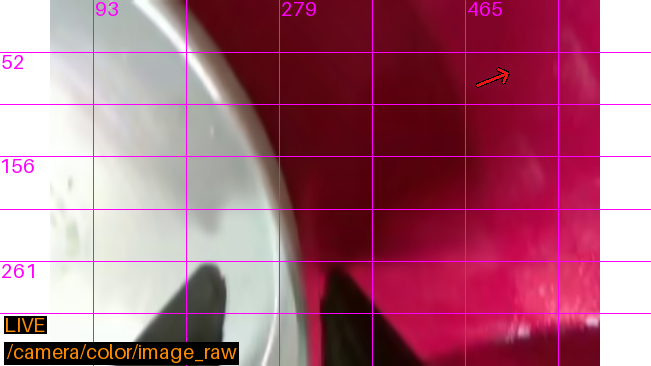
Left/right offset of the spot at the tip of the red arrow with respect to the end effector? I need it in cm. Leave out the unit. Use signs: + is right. 4.1
